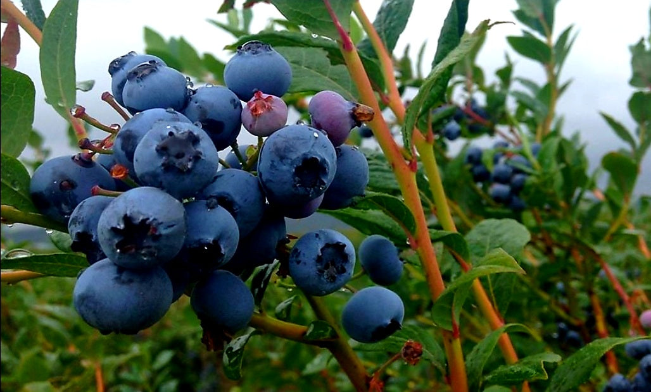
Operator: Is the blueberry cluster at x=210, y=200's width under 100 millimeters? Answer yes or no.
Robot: Yes
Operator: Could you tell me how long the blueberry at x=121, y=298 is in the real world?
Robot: ~16 millimeters
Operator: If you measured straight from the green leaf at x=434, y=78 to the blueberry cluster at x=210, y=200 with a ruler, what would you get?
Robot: ~55 millimeters
